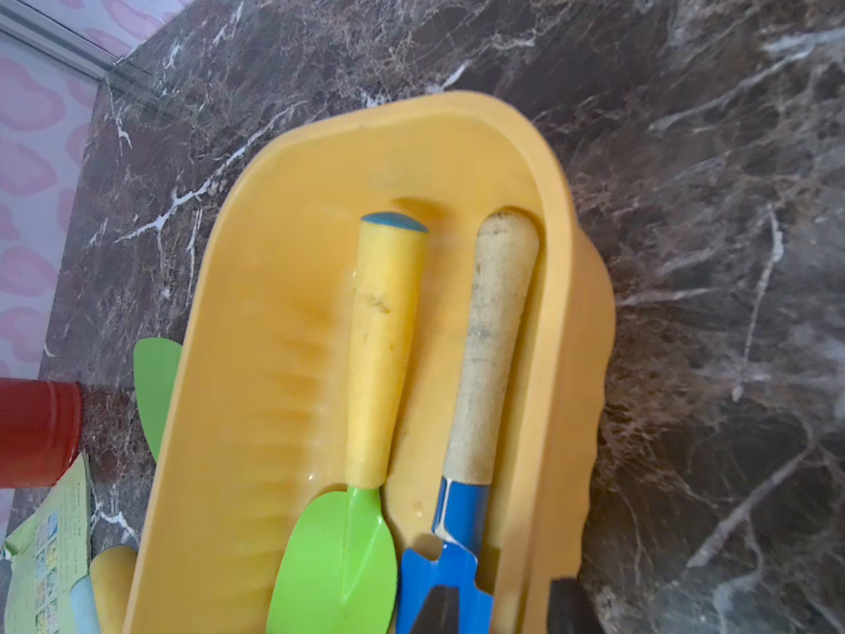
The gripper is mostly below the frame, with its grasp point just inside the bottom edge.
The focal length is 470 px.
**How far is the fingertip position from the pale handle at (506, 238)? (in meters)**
0.106 meters

